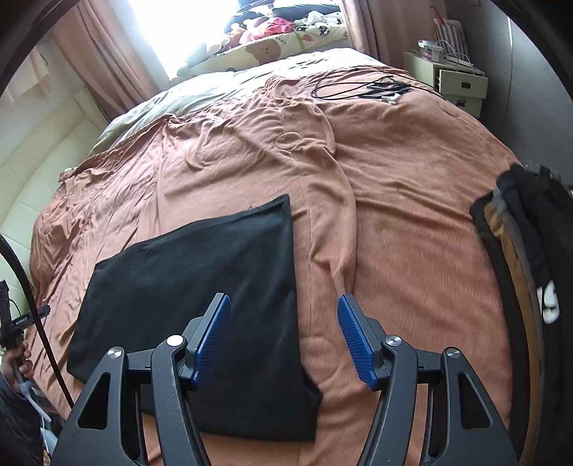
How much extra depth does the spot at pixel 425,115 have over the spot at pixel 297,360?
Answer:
122 mm
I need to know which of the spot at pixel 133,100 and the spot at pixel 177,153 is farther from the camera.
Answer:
the spot at pixel 133,100
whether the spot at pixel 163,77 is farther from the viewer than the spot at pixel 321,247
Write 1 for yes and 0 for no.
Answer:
1
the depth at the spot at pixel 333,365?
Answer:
180 mm
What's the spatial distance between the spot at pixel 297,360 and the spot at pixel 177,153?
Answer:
589 mm
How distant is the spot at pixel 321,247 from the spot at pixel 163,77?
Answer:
1677 mm
